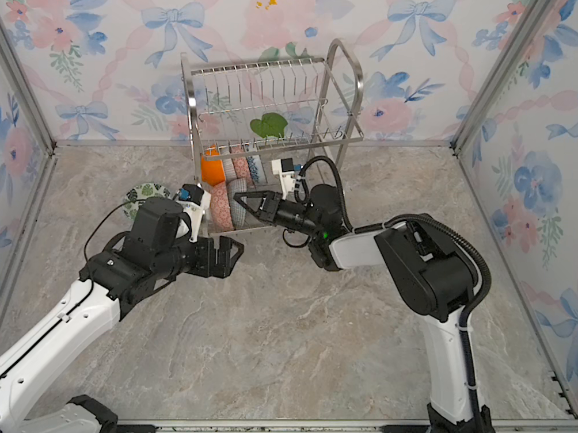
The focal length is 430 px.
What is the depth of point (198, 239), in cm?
69.3
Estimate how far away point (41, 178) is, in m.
1.208
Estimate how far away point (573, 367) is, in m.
0.860
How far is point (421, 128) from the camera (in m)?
1.236
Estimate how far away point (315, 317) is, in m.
0.911
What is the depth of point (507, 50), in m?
1.014
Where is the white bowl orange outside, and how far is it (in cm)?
(213, 174), 100.9 cm
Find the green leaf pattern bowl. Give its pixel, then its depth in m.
(133, 195), 1.060 m
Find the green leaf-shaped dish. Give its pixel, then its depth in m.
(270, 124), 0.882 m
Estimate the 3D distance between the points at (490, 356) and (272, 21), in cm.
84.8
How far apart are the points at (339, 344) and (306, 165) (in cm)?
37.3
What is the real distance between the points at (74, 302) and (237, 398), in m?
0.442
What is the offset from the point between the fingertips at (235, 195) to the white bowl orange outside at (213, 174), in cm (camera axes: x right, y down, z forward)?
-5.0, -4.9, 7.5
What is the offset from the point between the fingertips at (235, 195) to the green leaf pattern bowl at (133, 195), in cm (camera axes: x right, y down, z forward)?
-24.9, 0.2, 12.6
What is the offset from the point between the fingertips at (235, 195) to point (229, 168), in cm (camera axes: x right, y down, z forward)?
-1.4, -6.3, 7.0
